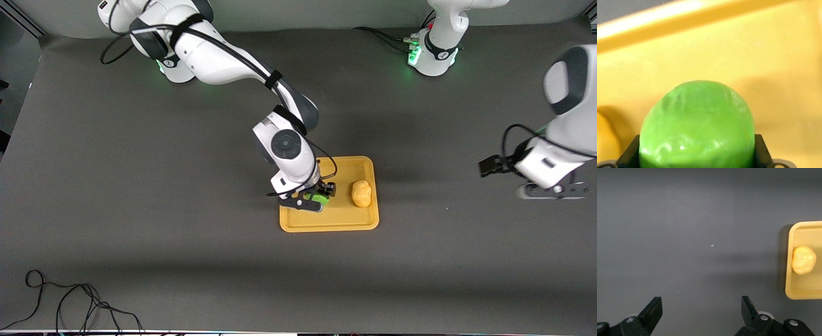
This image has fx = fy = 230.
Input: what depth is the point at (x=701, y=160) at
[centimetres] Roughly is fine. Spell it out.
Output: Twelve centimetres.
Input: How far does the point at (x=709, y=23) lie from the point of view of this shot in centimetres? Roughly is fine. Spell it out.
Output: Twenty-two centimetres.
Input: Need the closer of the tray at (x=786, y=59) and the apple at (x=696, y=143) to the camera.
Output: The apple.
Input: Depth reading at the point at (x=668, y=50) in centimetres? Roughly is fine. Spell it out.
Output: Twenty-four centimetres.
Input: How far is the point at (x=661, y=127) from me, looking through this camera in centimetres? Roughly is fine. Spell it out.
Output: Twelve centimetres.
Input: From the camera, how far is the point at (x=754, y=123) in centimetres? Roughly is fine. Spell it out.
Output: Twenty-four centimetres.
